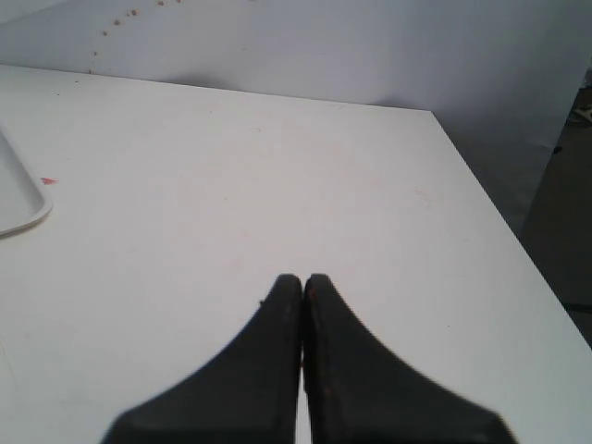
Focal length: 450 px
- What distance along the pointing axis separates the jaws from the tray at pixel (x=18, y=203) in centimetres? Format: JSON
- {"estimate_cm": 28.4}
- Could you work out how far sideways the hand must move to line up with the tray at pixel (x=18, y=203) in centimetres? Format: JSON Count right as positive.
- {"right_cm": -24.4}
